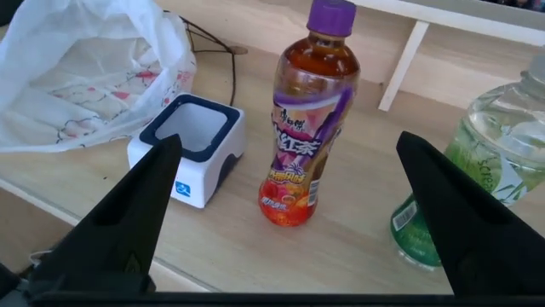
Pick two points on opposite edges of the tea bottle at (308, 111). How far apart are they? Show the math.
Physical size ~ 5.5 cm
Edge pixels: (273, 103), (343, 120)
Size in the image = sqrt((343 - 273)**2 + (120 - 103)**2) = 72 px
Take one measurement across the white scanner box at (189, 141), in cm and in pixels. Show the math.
Physical size ~ 10.5 cm
Edge pixels: (156, 118), (229, 169)
Size in the image = sqrt((229 - 156)**2 + (169 - 118)**2) = 89 px
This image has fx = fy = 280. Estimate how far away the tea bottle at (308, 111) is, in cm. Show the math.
Depth = focal length * physical size / size in the image = 280 * 5.5 / 72 = 21.4 cm
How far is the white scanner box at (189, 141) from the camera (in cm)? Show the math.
Depth = focal length * physical size / size in the image = 280 * 10.5 / 89 = 33.0 cm
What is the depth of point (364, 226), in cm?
32.1
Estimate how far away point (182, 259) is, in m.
0.276
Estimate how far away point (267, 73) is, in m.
0.582
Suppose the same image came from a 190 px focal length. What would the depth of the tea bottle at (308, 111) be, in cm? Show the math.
Depth = focal length * physical size / size in the image = 190 * 5.5 / 72 = 14.5 cm
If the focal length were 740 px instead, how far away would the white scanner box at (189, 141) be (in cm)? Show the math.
Depth = focal length * physical size / size in the image = 740 * 10.5 / 89 = 87.3 cm
